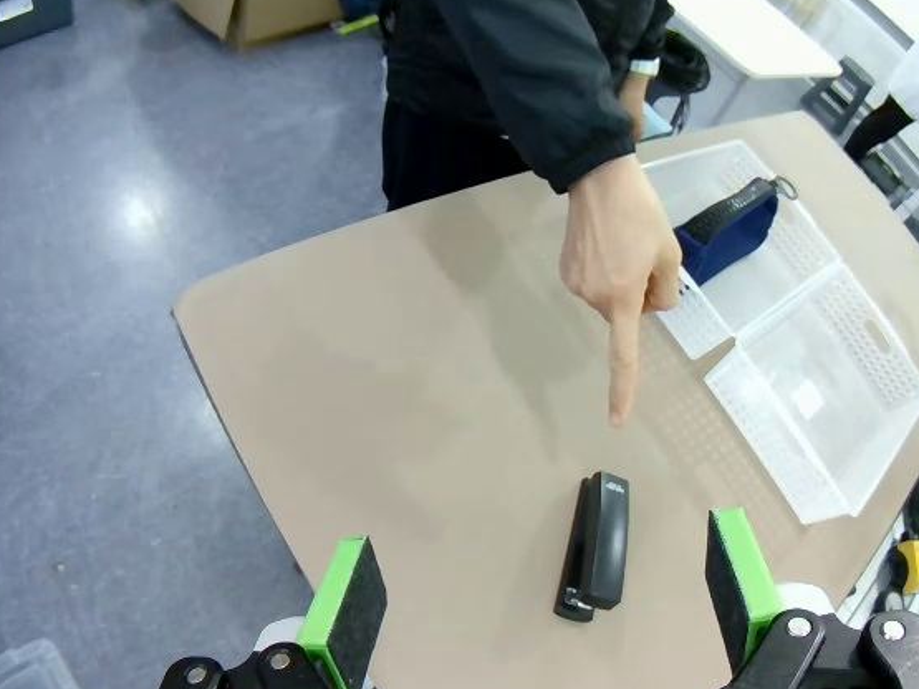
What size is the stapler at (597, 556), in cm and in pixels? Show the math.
Actual size ≈ 12.1 cm
Edges: (583, 621), (615, 475)
Size in pixels = √((615 - 583)² + (621 - 475)²) = 149 px
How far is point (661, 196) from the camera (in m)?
0.691
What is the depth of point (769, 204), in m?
0.664
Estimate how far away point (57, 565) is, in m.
1.016
